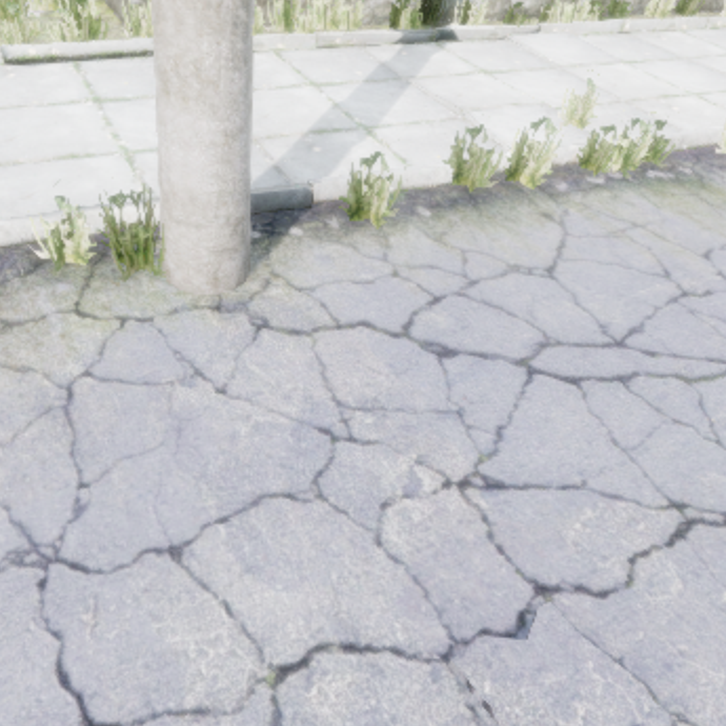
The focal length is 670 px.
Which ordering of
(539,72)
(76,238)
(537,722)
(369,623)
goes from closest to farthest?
(537,722) → (369,623) → (76,238) → (539,72)

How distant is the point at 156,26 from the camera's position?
2841mm

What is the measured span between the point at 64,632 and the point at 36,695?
0.20m

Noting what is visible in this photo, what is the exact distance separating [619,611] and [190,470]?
5.66 ft

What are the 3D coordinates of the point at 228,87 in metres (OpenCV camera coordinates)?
(-0.61, -1.24, 2.95)

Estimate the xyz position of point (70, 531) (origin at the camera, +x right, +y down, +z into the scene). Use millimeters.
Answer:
(-1102, 627, 2451)

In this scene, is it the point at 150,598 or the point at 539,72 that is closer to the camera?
the point at 150,598

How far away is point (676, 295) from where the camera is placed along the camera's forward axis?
14.1ft

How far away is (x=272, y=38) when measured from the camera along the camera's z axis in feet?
22.3

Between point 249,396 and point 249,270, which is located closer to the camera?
point 249,396

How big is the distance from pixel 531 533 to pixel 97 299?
2.42 metres

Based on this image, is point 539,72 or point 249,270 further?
point 539,72

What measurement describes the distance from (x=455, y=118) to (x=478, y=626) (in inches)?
189

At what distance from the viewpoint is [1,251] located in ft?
12.1

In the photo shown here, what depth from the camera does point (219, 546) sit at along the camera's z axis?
2.51m

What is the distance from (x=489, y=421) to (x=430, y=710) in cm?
137

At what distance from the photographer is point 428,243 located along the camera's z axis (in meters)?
4.37

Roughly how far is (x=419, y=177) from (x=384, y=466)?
2658 millimetres

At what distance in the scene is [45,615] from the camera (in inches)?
86.8

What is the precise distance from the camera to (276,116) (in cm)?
560

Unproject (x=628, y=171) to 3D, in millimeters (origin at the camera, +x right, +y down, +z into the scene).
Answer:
(2130, -1569, 5646)

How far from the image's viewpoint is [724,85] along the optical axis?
7.80 m

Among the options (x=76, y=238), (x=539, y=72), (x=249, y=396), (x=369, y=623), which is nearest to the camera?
(x=369, y=623)
